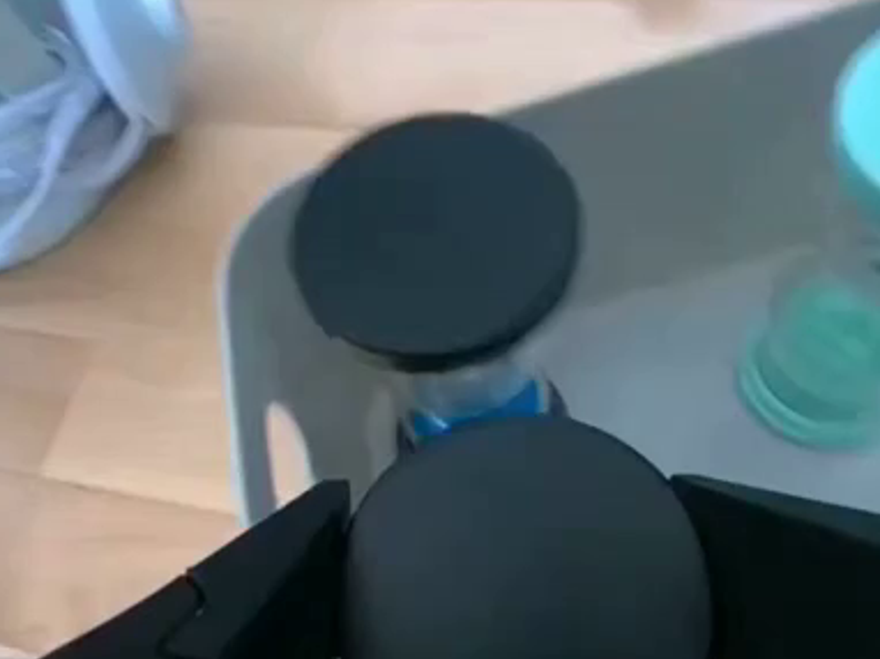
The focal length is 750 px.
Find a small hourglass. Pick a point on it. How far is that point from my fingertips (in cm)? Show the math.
Where the fingertips would meet: at (523, 517), depth ~ 10.9 cm
Small hourglass: at (438, 213), depth ~ 11.7 cm
Ahead = object depth - fingertip depth = 11.7 - 10.9 = 0.8 cm
Right of the fingertips ~ -1.2 cm
Down from the fingertips ~ -4.6 cm
Total distance = sqrt(ahead**2 + right**2 + down**2) = sqrt(0.8**2 + (-1.2)**2 + (-4.6)**2) = 4.8 cm
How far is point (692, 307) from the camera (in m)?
0.213
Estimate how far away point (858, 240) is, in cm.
15.7
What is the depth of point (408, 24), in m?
0.284
